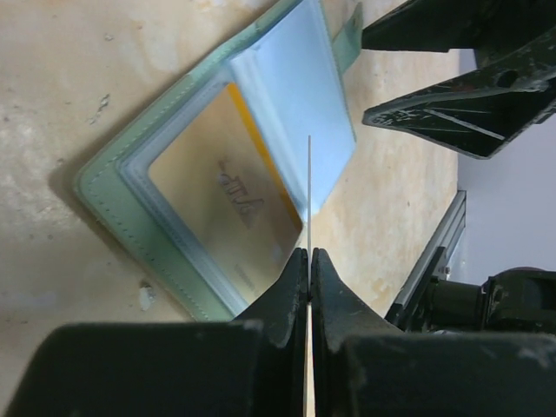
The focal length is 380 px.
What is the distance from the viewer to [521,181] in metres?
0.628

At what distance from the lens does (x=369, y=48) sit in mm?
231

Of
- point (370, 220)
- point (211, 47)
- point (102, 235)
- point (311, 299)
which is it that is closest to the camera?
point (311, 299)

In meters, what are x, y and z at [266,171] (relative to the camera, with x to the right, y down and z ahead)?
(-0.005, -0.016, 0.168)

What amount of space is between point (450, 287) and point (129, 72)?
43.5 cm

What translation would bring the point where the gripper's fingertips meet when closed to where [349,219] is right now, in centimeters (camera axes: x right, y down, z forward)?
(4.0, -1.1, 12.3)

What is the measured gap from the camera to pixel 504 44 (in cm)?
20.3

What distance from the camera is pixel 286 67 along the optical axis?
171 millimetres

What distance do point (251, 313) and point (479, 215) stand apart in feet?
2.372

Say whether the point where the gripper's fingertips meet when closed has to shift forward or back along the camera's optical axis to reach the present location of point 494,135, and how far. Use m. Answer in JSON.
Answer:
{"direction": "forward", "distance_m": 0.050}

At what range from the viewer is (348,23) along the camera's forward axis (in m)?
0.243

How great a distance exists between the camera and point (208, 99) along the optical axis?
0.449ft

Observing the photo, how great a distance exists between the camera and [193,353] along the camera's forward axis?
0.032 meters

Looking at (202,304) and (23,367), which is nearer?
(23,367)

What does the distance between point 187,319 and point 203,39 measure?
0.358ft

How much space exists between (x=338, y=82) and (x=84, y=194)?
14.8 cm

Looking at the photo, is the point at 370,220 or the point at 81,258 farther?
the point at 370,220

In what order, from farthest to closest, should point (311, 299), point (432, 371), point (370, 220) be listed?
point (370, 220)
point (311, 299)
point (432, 371)

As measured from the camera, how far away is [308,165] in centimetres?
19.8

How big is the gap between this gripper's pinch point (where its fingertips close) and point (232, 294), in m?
0.036

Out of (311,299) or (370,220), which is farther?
(370,220)

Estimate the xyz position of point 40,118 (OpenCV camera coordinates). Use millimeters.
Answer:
(-63, -24, 104)

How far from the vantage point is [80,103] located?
112mm

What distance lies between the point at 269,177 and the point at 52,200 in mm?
86

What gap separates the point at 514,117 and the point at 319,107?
4.11 inches

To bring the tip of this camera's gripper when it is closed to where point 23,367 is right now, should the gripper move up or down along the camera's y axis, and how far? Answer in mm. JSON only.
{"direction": "down", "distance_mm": 24}

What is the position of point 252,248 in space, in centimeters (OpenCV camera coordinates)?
(-1.1, 1.7, 16.3)
